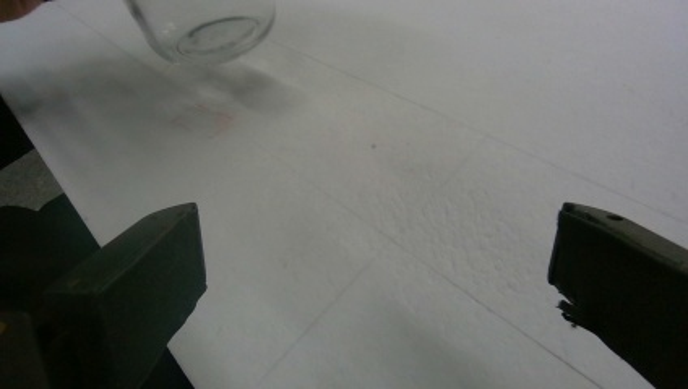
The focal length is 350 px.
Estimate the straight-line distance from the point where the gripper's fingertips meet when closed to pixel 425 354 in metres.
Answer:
0.077

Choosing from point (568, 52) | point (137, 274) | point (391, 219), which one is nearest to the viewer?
point (137, 274)

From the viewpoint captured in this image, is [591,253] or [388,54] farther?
[388,54]

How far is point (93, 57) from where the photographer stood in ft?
1.140

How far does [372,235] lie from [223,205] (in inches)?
3.66

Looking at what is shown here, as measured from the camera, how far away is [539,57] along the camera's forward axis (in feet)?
0.840

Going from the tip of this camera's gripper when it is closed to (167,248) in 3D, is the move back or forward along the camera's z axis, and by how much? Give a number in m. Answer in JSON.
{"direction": "back", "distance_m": 0.040}

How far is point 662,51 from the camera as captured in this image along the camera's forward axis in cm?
24.3

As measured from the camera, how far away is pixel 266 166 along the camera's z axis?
0.227 meters

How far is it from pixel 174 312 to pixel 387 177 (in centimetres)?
15.2

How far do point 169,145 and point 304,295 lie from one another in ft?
0.517

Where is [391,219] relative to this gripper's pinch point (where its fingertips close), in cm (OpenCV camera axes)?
(1.7, 0.7, 7.9)

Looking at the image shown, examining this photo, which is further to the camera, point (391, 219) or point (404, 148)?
point (404, 148)

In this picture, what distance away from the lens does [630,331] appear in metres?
0.069

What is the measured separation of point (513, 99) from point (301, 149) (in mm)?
145

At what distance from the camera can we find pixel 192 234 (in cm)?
8.2

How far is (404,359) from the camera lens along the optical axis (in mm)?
149

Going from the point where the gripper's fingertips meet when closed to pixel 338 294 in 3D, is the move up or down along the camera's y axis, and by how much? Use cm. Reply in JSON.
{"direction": "down", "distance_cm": 4.2}

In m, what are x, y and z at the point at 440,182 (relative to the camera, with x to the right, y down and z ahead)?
(0.055, -0.007, 0.201)

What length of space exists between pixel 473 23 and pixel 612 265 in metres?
0.278

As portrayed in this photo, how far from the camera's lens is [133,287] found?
0.205ft

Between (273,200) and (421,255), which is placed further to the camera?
(273,200)

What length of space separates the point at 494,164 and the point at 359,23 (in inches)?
7.59

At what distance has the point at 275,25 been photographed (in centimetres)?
33.9

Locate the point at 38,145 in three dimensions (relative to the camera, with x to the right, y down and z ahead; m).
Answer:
(-0.239, -0.038, 0.274)

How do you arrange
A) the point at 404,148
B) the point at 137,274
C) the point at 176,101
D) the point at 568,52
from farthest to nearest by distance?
the point at 176,101, the point at 568,52, the point at 404,148, the point at 137,274

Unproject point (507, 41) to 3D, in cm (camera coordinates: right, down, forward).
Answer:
(12.7, -11.9, 27.3)
